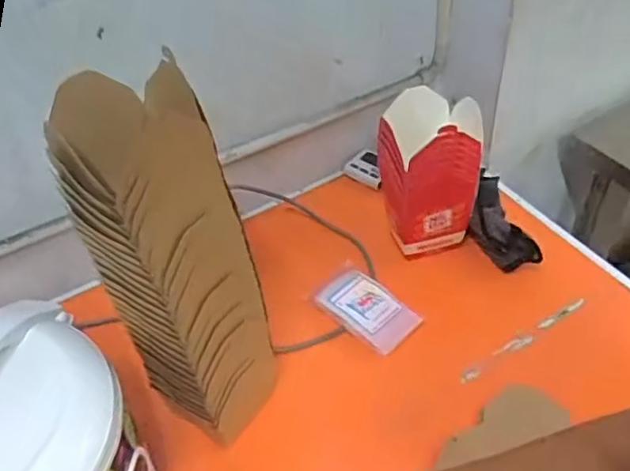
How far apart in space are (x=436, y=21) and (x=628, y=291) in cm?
50.6

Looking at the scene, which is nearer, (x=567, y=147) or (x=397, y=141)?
(x=397, y=141)

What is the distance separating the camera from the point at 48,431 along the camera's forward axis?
50.8cm

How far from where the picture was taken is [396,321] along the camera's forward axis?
2.703 feet

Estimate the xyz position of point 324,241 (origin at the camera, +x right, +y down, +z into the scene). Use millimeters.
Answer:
(14, 9, 965)

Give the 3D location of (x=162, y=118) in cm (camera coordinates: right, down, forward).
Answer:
(-12.5, -9.6, 52.1)

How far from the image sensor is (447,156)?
0.786 m

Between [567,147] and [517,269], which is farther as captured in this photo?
[567,147]

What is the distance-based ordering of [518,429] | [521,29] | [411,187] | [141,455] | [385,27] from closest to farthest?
[141,455]
[518,429]
[411,187]
[521,29]
[385,27]

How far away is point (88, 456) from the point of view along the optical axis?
0.520m

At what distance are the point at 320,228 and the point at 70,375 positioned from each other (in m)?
0.498

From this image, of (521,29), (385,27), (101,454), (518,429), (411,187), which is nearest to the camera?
(101,454)

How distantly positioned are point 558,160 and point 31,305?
90.8cm

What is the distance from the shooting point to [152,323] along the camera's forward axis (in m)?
0.573

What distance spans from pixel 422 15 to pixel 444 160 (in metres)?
0.338

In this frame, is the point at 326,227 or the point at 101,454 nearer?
the point at 101,454

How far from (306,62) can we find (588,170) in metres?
0.536

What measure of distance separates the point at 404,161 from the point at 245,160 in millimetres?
253

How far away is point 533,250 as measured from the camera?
34.73 inches

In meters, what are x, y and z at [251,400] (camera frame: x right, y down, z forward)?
(-0.073, 0.190, 0.729)

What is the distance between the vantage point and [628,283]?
0.871 meters

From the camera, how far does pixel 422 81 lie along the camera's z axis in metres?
1.040

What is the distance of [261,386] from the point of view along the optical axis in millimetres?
734
